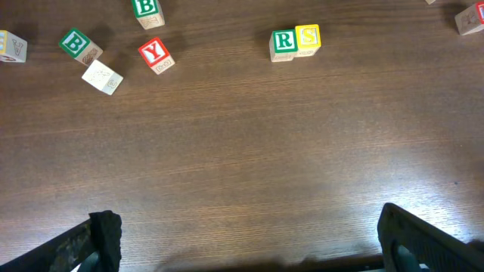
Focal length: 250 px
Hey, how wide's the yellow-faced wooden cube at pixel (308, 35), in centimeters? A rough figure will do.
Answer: 3 centimeters.
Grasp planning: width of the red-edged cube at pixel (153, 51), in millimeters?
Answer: 30 millimeters.
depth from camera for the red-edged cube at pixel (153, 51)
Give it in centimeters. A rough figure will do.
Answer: 31 centimeters.
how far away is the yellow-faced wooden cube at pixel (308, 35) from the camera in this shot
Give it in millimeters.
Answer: 313 millimeters.
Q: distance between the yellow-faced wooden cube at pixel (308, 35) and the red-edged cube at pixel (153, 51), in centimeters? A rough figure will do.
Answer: 20 centimeters.
